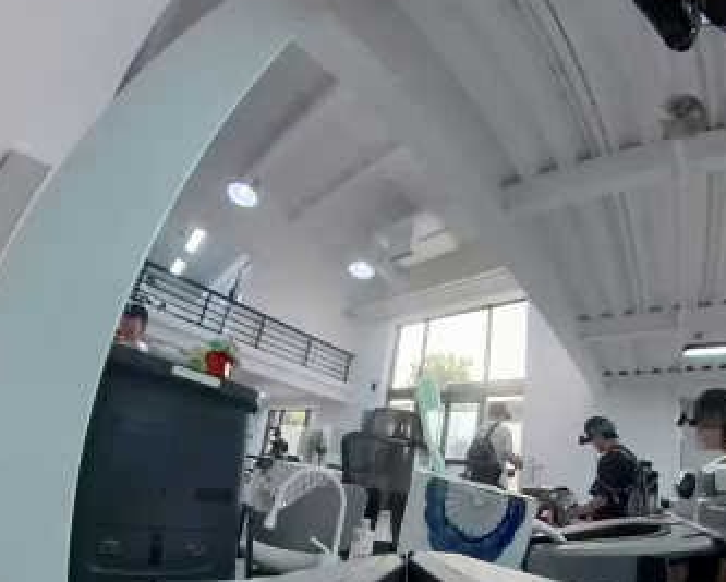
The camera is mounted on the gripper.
The distance from the mug @ column 467, row 517 to point column 262, row 203 is 7.00 m.
Straight-line distance, point column 371, row 345 to point column 389, row 443: 5.88 m.
Comparing how far the mug @ column 467, row 517 and point column 371, row 345 are from the camera, the nearer is the mug @ column 467, row 517.
Point column 448, row 360 is at a depth of 6.23 m.
The difference in camera distance, point column 493, row 404 minus point column 685, row 376, is 1.75 m.
The nearer to the camera, of point column 212, row 234 and point column 389, row 443, is point column 389, row 443.
The camera is separated from point column 262, row 203 by 6.59 m.
